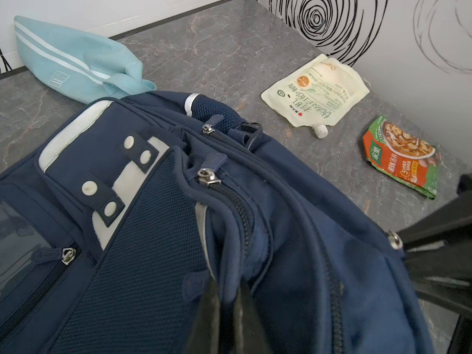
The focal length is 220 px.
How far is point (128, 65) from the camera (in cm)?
33.7
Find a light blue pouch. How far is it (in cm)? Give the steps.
Location: (81, 63)
Edges: (18, 50), (155, 85)
Size in the image = sqrt((155 - 18)^2 + (85 - 50)^2) = 141 px
Actual size: about 22.7 cm
Depth = focal length * actual size / size in the image = 220 * 22.7 / 141 = 35.4 cm
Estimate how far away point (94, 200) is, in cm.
23.9
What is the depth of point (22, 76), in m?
0.38
